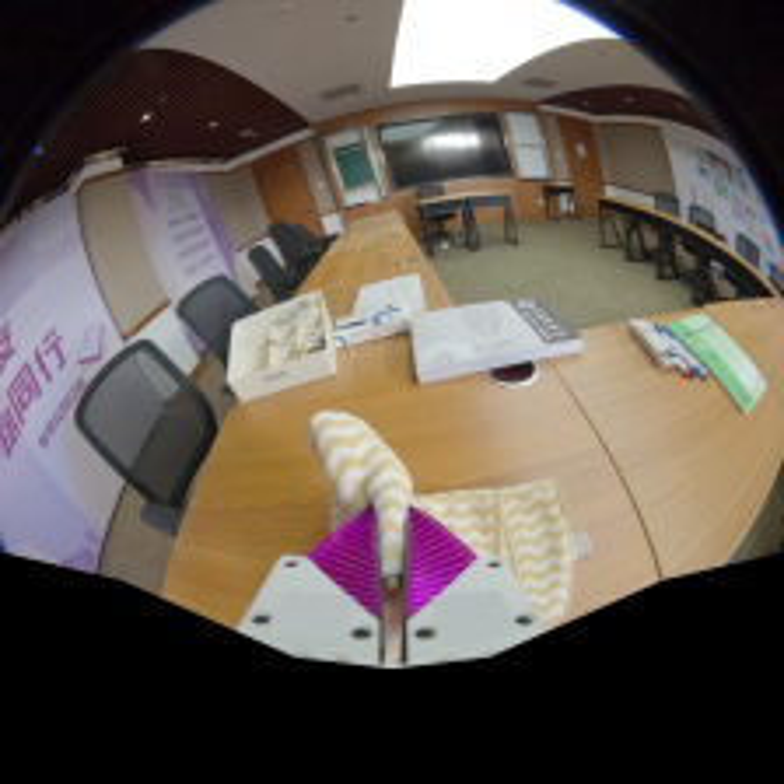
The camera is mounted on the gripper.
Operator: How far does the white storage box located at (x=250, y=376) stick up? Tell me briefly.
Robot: I'd say 99 mm.
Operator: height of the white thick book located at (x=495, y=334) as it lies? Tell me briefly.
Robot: It's 28 mm tall.
